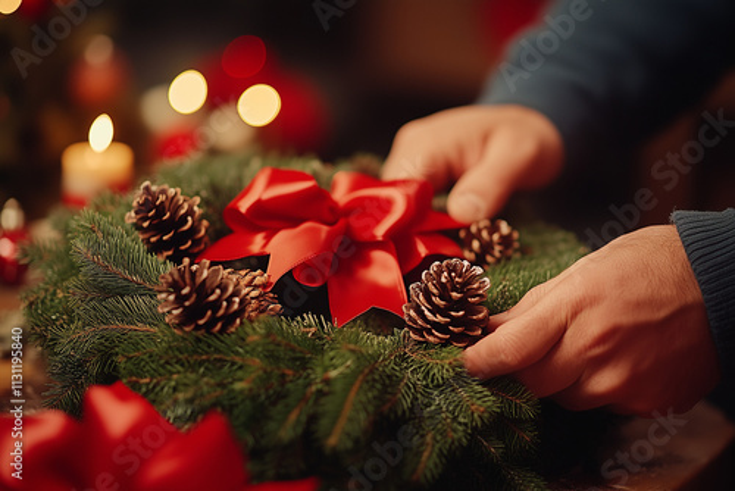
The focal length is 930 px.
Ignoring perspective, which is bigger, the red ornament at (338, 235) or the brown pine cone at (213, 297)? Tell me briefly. In real life, the red ornament.
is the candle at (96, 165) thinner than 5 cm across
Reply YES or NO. NO
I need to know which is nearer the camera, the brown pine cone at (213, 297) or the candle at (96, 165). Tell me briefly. The nearer one is the brown pine cone.
